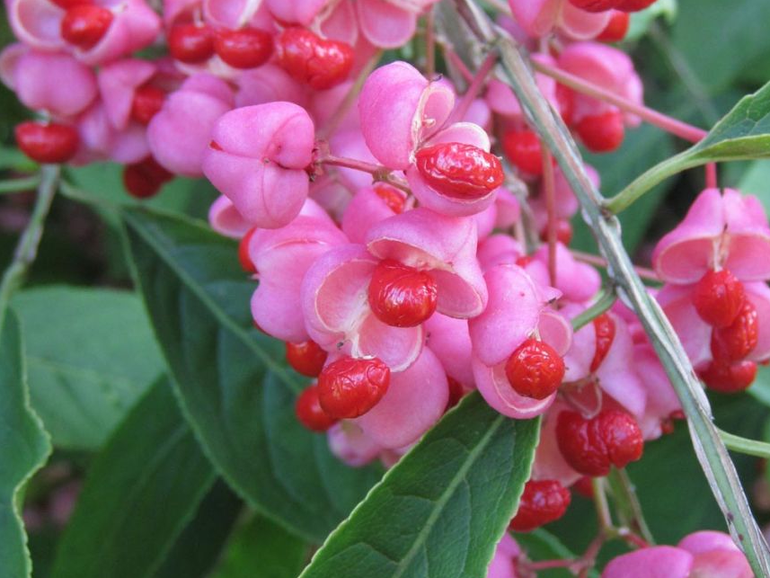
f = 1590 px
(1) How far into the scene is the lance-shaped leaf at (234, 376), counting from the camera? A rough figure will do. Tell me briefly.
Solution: Maybe 0.17 m.
